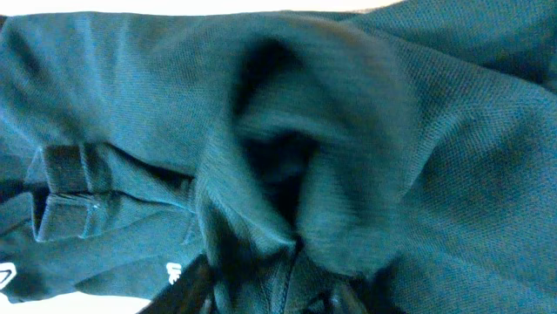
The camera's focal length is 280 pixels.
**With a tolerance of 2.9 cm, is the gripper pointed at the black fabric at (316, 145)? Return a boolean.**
False

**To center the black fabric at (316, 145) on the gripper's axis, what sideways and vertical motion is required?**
Right by 1.3 cm and up by 3.7 cm

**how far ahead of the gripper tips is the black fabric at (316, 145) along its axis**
Approx. 1.1 cm

